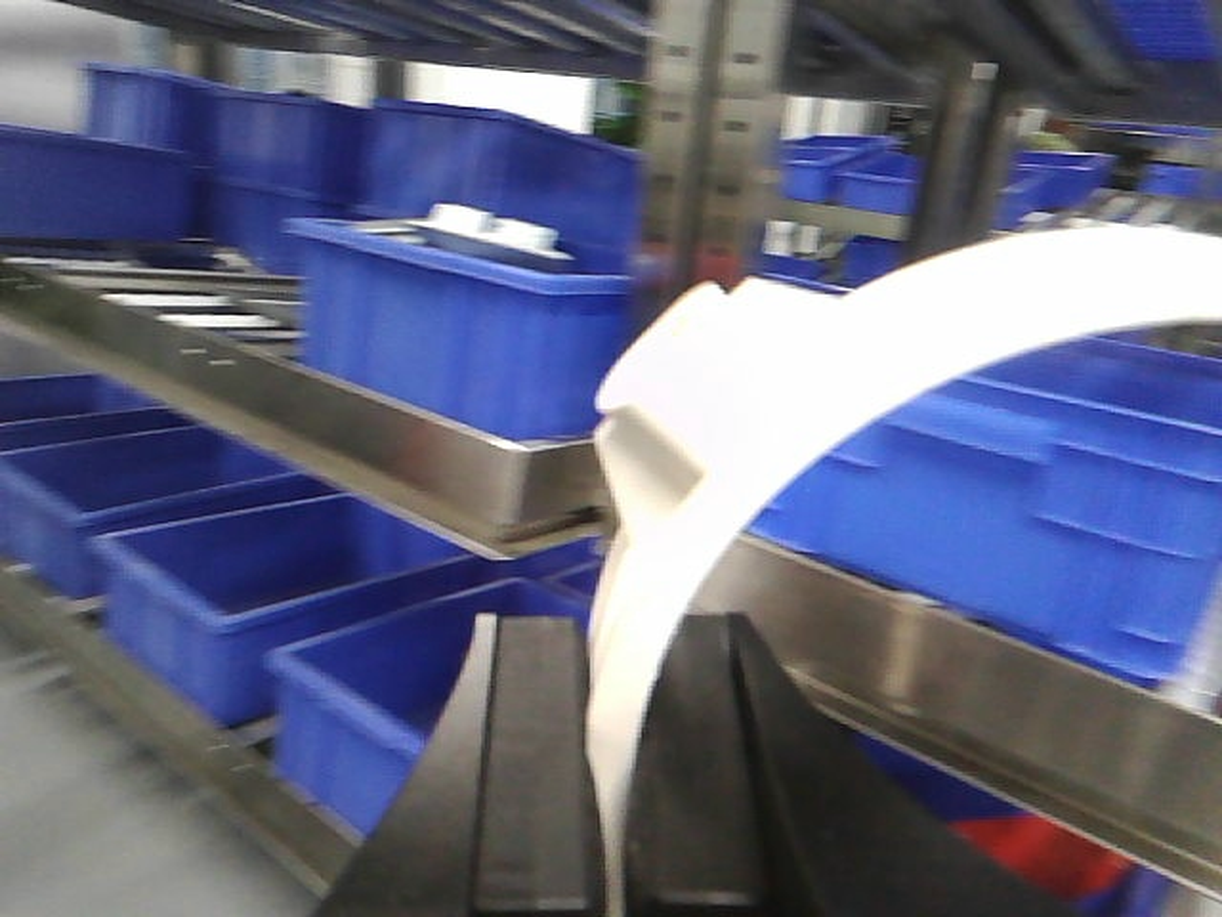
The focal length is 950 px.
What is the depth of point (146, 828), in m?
1.607
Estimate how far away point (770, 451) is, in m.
0.093
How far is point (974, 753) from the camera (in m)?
0.637
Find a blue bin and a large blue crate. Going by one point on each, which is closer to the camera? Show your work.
Blue bin: at (363, 696), depth ≈ 134.7 cm
Large blue crate: at (69, 186), depth ≈ 174.1 cm
Depths: 134.7 < 174.1
Closer: blue bin
